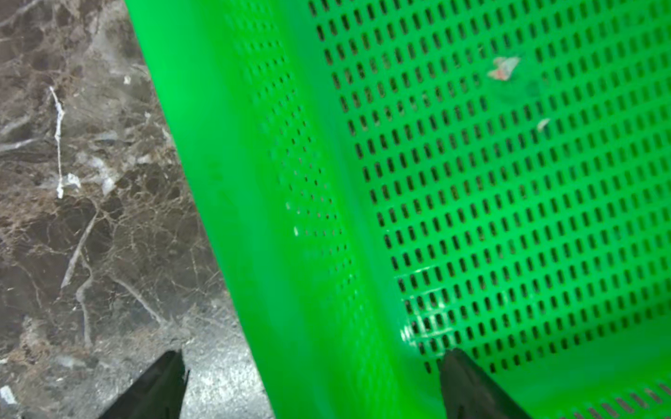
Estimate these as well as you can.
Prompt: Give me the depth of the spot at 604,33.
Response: The spot at 604,33 is at a depth of 6.4 in.

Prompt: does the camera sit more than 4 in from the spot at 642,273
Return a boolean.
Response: True

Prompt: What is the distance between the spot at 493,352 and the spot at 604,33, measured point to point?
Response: Going straight from the spot at 493,352 to the spot at 604,33 covers 6.4 in.

